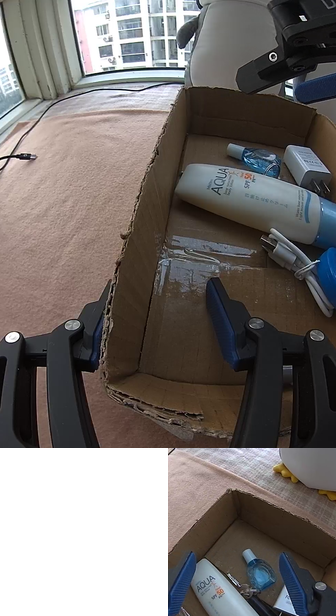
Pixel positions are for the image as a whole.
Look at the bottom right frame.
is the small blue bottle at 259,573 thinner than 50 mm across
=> Yep
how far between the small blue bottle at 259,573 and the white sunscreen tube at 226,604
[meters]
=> 0.053 m
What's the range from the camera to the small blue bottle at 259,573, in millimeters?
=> 176 mm
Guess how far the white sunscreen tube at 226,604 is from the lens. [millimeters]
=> 152 mm
